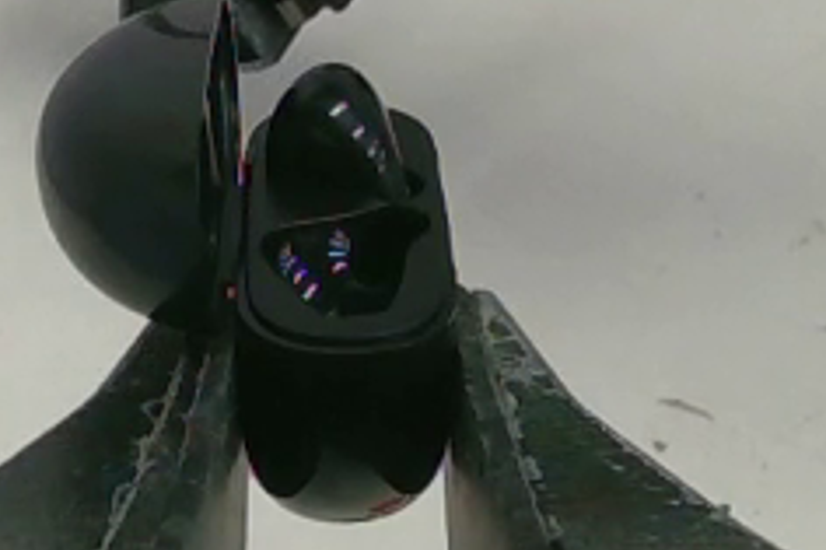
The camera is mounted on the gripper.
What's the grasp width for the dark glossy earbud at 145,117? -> 1.8 centimetres
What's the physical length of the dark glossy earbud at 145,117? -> 3.0 centimetres
